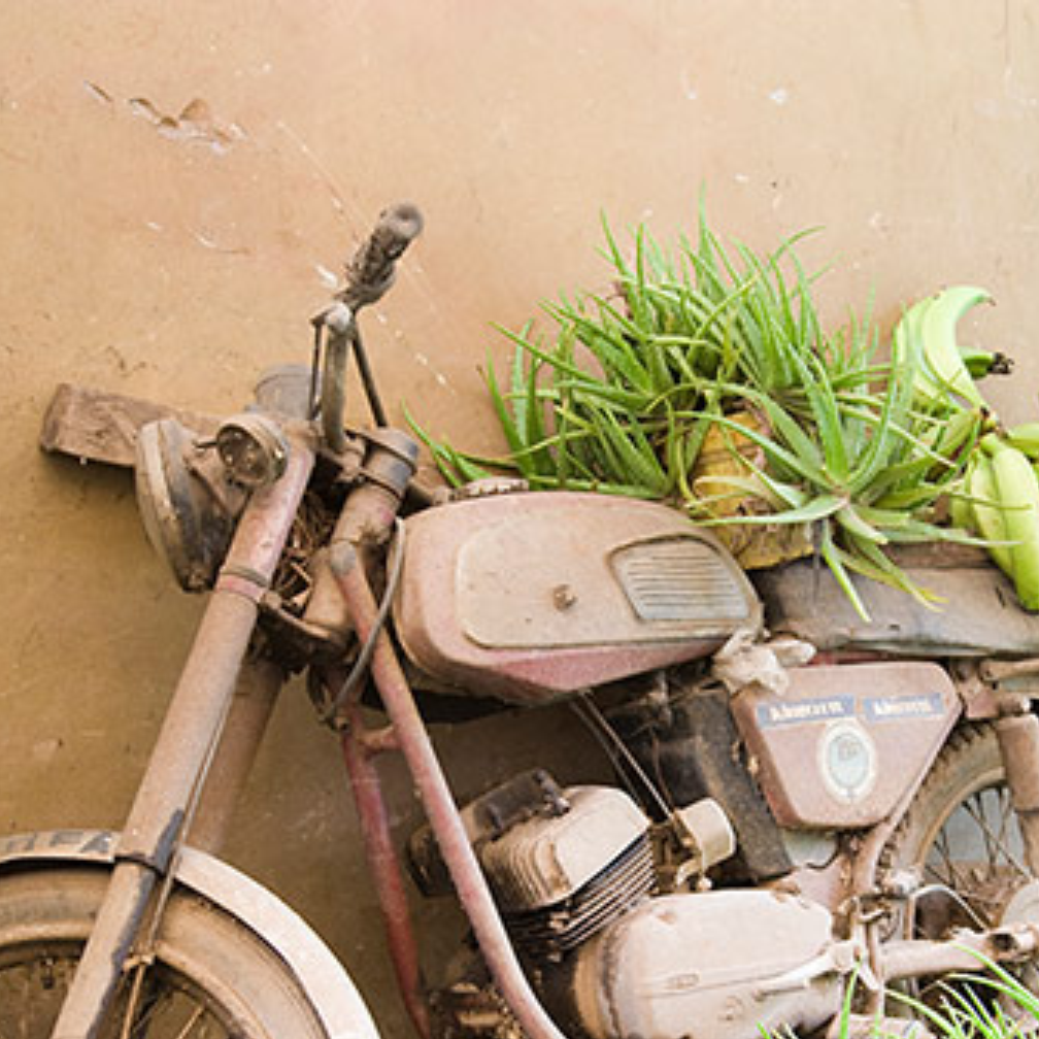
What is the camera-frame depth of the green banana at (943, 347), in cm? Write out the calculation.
Edges: (972, 285), (973, 406)
Real size across the line of sight ≈ 22.8 cm
Size in the image = √((973 - 972)² + (406 - 285)²) = 121 px
Focal length ≈ 1850 px
Depth = focal length · real size / size in the image = 1850 · 22.8 / 121 = 348.6 cm
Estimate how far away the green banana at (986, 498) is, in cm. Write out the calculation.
Edges: (977, 459), (991, 546)
Real size across the line of sight ≈ 16.2 cm
Size in the image = √((991 - 977)² + (546 - 459)²) = 88 px
Depth = focal length · real size / size in the image = 1850 · 16.2 / 88 = 340.6 cm
